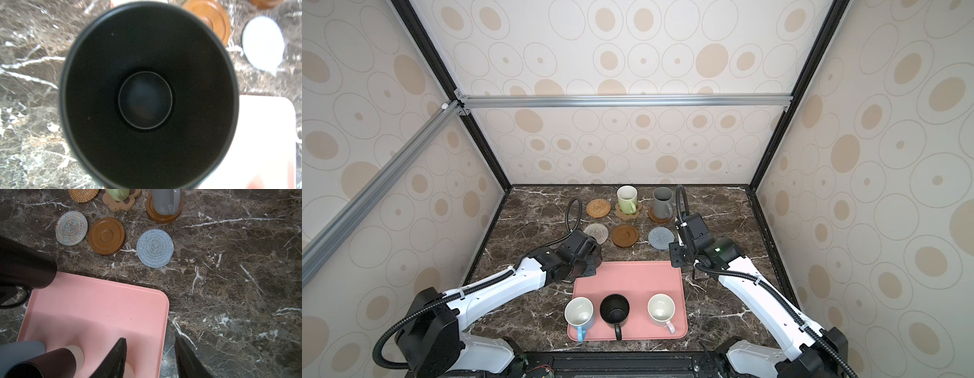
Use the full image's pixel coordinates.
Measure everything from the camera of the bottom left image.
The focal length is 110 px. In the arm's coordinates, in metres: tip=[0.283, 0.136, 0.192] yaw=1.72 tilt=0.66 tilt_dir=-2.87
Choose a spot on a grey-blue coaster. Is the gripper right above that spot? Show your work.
Grey-blue coaster: pixel (155, 248)
Spot straight below the gripper: (156, 317)
Error right in the picture: about 0.001 m
Error up in the picture: about 0.176 m
Picture right, in the arm's axes = (cos(yaw), sin(yaw)) = (cos(1.72), sin(1.72)) = (-0.149, 0.989)
Picture up, in the arm's axes = (-sin(yaw), cos(yaw)) = (-0.989, -0.149)
Move = error right * picture right + error up * picture up = 0.001 * (-0.149, 0.989) + 0.176 * (-0.989, -0.149) = (-0.174, -0.025) m
New position = tip + move = (0.283, 0.136) + (-0.174, -0.025) = (0.109, 0.111) m
Distance to move = sqrt((-0.174)^2 + (-0.025)^2) = 0.176 m
Lined up (within 0.02 m)? 0.176 >= 0.02, so no
